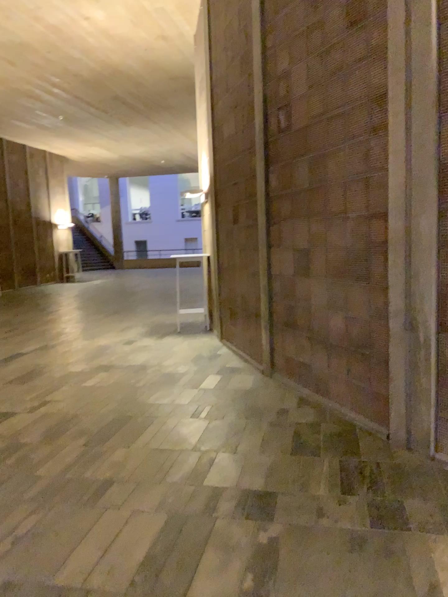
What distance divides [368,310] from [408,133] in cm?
122

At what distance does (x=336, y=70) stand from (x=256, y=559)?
3.27 meters

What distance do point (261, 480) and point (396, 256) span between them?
5.30ft

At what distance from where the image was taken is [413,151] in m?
3.04

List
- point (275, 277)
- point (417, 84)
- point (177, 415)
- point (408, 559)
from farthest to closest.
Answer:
point (275, 277)
point (177, 415)
point (417, 84)
point (408, 559)

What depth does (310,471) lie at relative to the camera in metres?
3.00

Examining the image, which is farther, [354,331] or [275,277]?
[275,277]

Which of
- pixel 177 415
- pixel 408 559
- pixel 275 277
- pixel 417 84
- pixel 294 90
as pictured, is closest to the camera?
pixel 408 559

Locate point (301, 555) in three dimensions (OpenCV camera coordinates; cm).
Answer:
(35, 118, 222)

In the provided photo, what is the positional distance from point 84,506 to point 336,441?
170cm

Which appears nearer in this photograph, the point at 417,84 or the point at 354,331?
the point at 417,84

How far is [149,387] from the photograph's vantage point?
477 cm

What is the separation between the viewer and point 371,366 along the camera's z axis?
11.7ft

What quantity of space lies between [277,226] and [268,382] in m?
1.52

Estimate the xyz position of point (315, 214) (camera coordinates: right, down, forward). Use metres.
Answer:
(0.76, -0.64, 4.12)

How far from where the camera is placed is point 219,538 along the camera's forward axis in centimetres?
236

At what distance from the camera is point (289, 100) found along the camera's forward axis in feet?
14.4

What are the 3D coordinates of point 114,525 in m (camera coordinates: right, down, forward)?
(-0.55, 1.18, 2.52)

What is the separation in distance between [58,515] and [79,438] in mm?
1028

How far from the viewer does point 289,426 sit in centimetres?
371

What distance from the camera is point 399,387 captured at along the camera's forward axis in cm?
325

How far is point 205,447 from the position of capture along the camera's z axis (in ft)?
11.1

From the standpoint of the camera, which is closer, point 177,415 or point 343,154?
point 343,154
